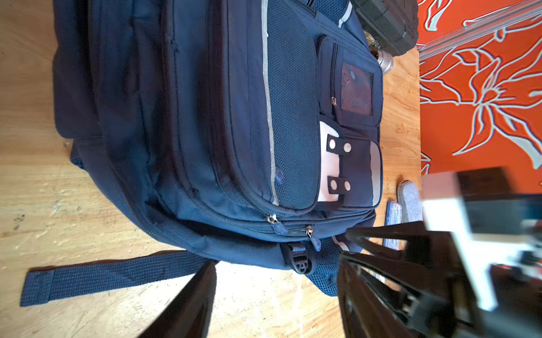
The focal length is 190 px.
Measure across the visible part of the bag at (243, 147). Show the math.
True span ≈ 41.4 cm
Edges: (73, 147), (379, 147)
Span in the image = 379 - 73 = 306 px
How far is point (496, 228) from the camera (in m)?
0.113
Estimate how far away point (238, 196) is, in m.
0.149
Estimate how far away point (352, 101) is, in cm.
33.8
